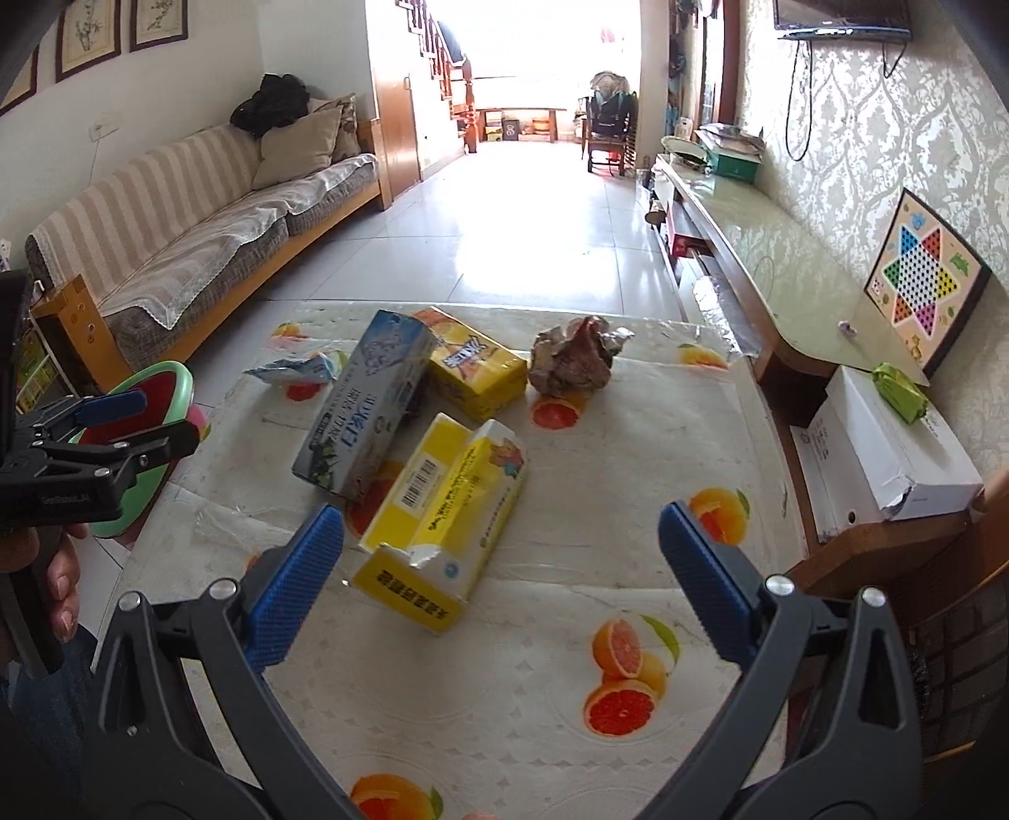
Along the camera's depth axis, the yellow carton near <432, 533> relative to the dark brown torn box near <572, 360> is closer.
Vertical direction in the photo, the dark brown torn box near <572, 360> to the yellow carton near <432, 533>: down.
